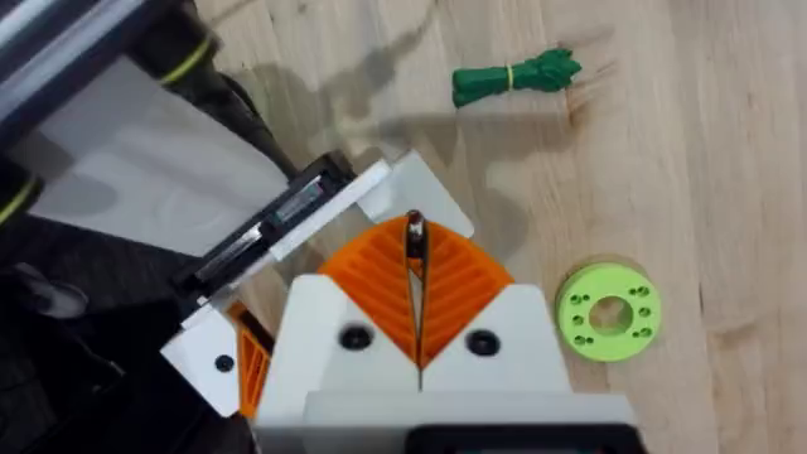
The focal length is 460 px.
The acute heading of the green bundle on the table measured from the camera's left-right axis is 9 deg.
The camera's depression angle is 77 deg.
